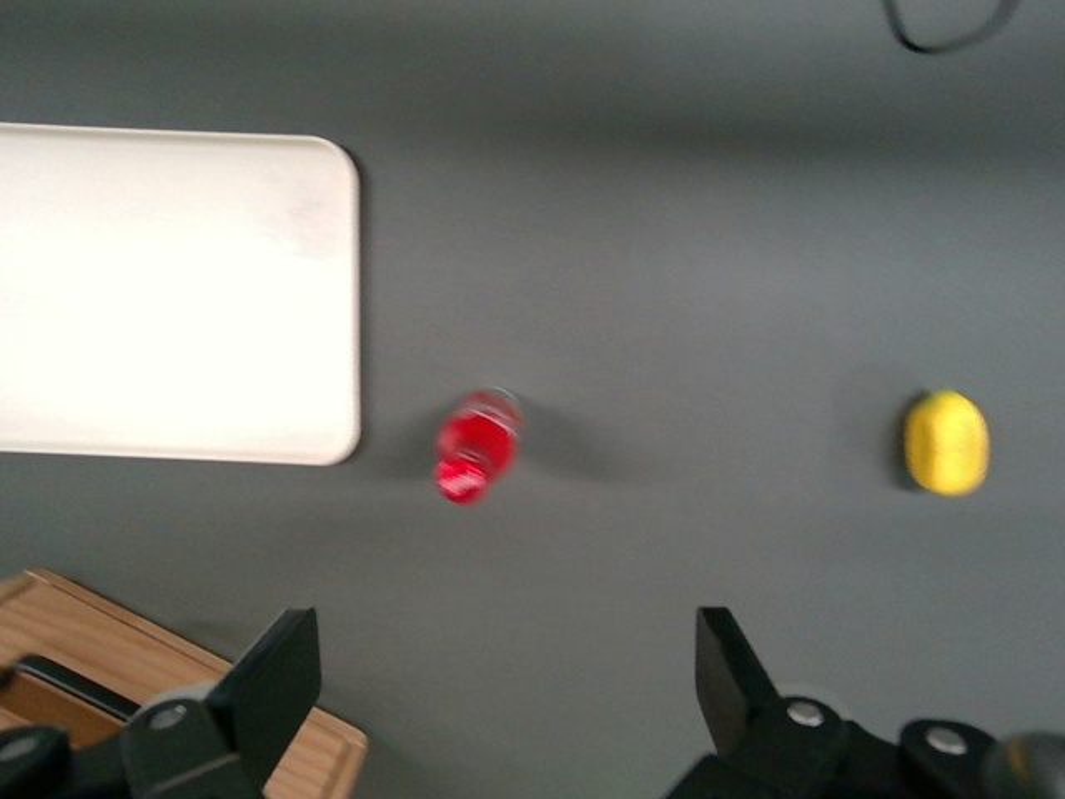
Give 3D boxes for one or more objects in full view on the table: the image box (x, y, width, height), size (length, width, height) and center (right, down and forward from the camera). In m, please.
- red bottle: [434, 388, 87, 116]; [0.047, 0.042, 0.184]; [-0.035, 0.022, 0.461] m
- yellow lemon: [904, 391, 86, 105]; [0.081, 0.054, 0.049]; [0.340, 0.033, 0.530] m

